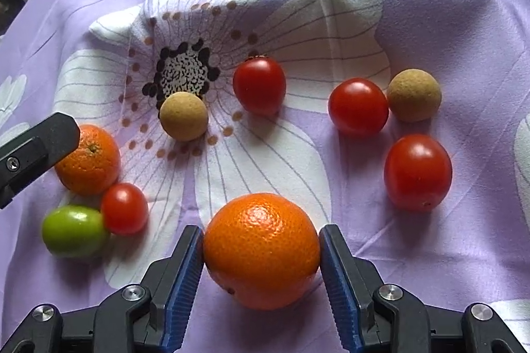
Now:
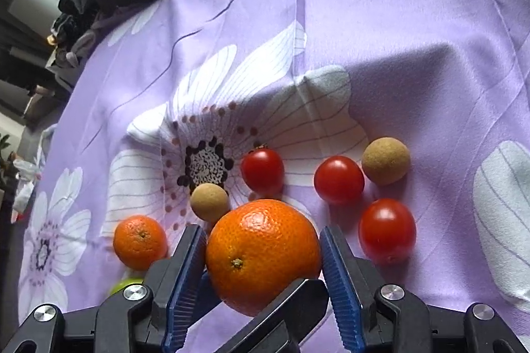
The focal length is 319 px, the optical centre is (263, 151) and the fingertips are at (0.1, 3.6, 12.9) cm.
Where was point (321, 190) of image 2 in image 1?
[336, 114]
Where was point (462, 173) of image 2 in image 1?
[501, 123]
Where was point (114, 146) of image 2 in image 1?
[69, 47]
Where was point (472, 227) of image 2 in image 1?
[510, 182]
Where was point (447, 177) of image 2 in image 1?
[482, 125]
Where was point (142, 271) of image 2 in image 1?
[86, 198]
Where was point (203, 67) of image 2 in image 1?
out of view
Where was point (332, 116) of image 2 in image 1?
[354, 36]
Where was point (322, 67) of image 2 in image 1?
out of view
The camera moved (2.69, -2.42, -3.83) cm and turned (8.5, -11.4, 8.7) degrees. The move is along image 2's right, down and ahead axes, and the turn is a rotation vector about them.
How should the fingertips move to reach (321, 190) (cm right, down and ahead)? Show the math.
Same point in image 1: (336, 114)
Lens distortion: small
With the camera's turn undone = (336, 114) rotated by (-8.5, 11.4, -8.7) degrees = (402, 144)
Parallax in x = 402 - 321 = 81 px
Pixels from centre = 402 - 263 = 139 px
Depth = (focal length * move right - pixels from centre * move ahead) / parallax = (319 * 2.69 - 139 * (-3.83)) / 81 = (858.11 - (-532.37)) / 81 = 1390.48 / 81 = 17.2 cm
Right of the camera = (x - centre x) * depth / focal length = (321 - 263) * 17.2 / 319 = 3.1 cm
Down from the camera = (y - centre y) * depth / focal length = (190 - 151) * 17.2 / 319 = 2.1 cm
From the fingertips = (right, down, depth) - fingertips = (3.1, 2.1, 17.2) - (0.1, 3.6, 12.9) = (3.0, -1.5, 4.3) cm
Is that point where the fingertips would close? no
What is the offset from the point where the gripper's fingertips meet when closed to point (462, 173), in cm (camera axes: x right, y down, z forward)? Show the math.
Same point in image 1: (501, 123)
Lens distortion: too large to triangulate
Depth by eye ~ 12.4 cm
Right of the camera ~ 9.0 cm
Down from the camera ~ 1.0 cm
From the fingertips = (right, down, depth) - fingertips = (9.0, 1.0, 12.4) - (0.1, 3.6, 12.9) = (8.9, -2.6, -0.5) cm
Is that point where the fingertips would close? no
